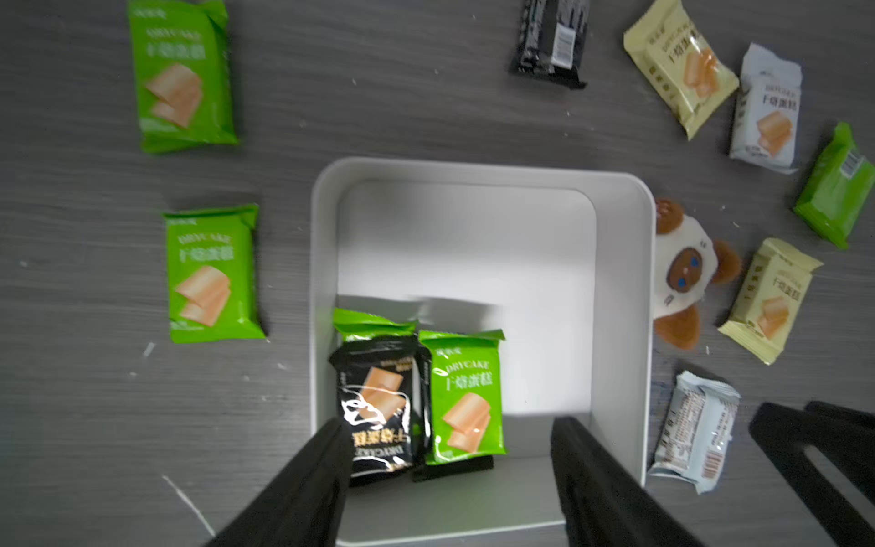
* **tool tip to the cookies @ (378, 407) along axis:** 5.9 cm
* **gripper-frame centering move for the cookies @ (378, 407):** 3.5 cm to the left / 5.7 cm down
